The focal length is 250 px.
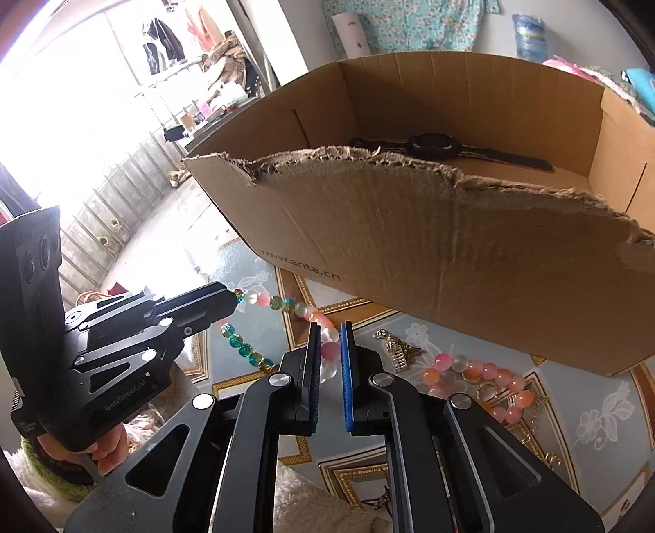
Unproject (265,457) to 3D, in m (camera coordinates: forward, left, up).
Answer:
(0.049, 0.017, -0.047)

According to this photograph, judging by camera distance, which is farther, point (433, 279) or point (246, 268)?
point (246, 268)

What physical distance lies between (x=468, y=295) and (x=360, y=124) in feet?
0.847

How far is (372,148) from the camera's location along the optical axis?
10.63 inches

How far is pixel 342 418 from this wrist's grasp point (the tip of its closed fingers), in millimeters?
52

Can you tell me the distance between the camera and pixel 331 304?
0.590ft

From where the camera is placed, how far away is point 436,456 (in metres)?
0.046

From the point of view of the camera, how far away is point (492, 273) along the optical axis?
0.080 metres

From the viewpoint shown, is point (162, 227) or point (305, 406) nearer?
point (305, 406)

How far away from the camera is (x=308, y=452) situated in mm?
123

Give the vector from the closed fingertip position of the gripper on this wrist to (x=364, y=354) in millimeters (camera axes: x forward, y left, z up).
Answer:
(-32, -11, 3)

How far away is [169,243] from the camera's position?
1.335 m

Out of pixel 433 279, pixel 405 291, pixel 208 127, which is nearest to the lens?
pixel 433 279

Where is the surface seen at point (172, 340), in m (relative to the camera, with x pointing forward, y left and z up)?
(0.119, 0.093, -0.040)

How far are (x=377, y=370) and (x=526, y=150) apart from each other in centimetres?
26.1

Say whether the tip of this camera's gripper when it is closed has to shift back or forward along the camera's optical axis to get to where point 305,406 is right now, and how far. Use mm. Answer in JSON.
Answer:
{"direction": "back", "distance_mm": 58}

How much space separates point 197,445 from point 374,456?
4.13 inches

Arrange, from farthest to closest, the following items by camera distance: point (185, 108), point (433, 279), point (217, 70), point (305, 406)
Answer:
point (185, 108) → point (217, 70) → point (433, 279) → point (305, 406)

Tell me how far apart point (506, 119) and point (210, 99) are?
200.6 cm

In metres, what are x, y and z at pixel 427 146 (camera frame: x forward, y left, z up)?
(0.229, -0.097, 0.130)

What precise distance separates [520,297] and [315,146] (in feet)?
0.729

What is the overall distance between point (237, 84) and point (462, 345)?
6.270ft

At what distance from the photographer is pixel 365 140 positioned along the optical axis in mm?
286

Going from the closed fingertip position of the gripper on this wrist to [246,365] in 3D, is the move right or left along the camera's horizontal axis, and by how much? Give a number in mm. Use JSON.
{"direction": "left", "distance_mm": 67}

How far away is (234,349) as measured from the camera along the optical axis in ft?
0.596

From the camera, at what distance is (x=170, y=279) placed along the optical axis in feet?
0.869
